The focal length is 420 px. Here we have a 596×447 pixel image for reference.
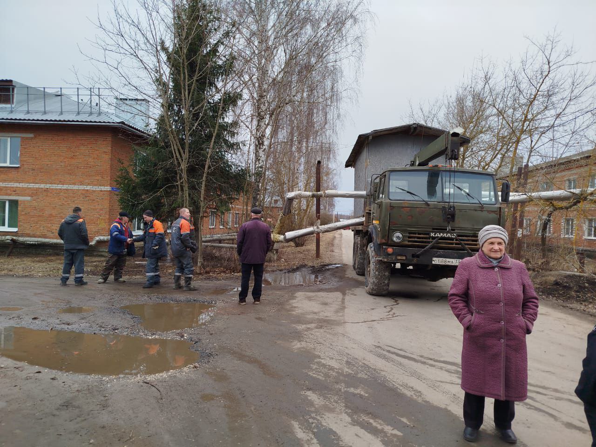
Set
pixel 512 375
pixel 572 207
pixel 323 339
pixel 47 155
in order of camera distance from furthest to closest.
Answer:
1. pixel 47 155
2. pixel 572 207
3. pixel 323 339
4. pixel 512 375

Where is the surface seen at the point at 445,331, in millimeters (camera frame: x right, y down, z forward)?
(2215, 1622, 6246)

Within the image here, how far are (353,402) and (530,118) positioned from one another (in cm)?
1206

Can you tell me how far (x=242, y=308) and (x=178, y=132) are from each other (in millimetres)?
8259

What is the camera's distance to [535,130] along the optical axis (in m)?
12.6

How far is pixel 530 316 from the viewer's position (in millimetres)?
3020

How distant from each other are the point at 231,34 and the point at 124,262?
763 cm

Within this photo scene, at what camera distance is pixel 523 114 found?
42.0 ft

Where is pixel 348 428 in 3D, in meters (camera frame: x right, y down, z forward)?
(0.39, 1.58, 3.21)

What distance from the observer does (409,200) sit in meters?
8.11

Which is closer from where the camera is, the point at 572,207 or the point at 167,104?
the point at 572,207

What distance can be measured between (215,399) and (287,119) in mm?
16876

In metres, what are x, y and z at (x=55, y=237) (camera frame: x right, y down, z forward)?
(-10.44, 0.59, 17.92)

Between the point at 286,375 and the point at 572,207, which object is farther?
the point at 572,207

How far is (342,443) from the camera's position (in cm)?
300

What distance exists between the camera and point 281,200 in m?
20.0

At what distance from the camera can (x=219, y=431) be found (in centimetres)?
308

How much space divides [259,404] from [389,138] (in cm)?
1099

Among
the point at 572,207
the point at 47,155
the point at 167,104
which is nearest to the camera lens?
the point at 572,207

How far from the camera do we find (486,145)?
50.4ft

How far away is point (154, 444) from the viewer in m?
2.88

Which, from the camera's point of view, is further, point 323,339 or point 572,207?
point 572,207

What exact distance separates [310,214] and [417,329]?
21.9 metres
